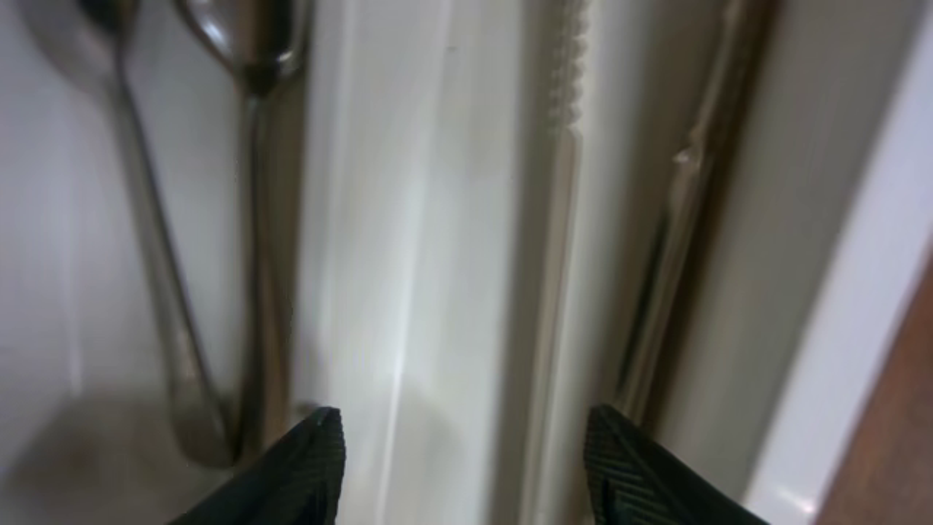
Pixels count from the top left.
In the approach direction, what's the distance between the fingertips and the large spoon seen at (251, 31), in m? 0.066 metres
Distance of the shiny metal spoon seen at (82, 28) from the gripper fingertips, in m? 0.141 metres
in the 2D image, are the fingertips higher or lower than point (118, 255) lower
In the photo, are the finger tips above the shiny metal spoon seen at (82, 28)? no
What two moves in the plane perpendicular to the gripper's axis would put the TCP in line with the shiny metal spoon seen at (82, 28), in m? left: 0.100 metres; up: 0.073 metres
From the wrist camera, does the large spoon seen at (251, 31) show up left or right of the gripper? left
